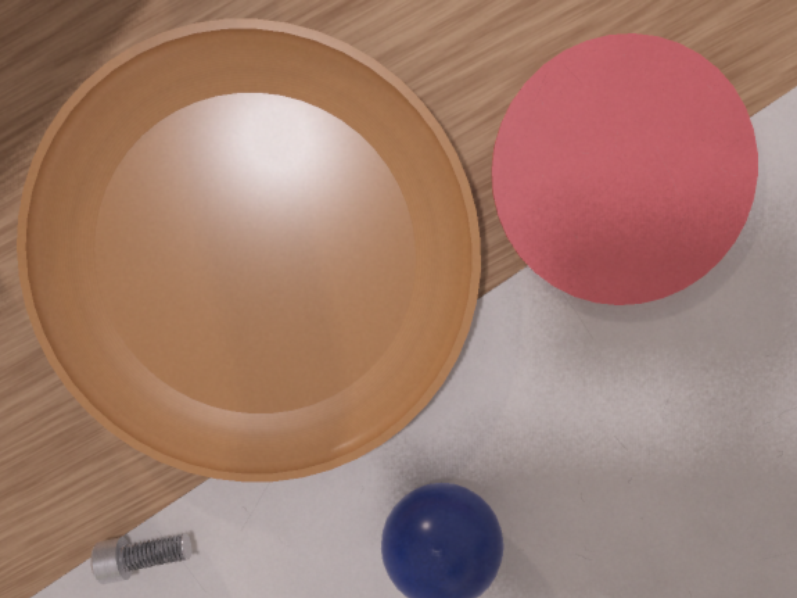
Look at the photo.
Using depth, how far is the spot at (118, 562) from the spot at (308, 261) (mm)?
128
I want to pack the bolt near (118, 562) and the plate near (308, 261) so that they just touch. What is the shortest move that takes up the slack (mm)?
26
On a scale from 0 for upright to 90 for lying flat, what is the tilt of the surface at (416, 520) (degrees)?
38
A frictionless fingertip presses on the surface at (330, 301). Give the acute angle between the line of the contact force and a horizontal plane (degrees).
90
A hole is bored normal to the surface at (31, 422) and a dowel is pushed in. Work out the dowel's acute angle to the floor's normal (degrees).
0
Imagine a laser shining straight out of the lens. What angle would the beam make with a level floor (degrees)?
83
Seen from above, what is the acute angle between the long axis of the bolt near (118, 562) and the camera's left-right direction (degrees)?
11
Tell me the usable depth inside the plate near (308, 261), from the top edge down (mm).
11
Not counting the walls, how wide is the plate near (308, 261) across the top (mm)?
151
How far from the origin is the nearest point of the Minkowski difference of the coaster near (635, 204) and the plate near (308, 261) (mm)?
12
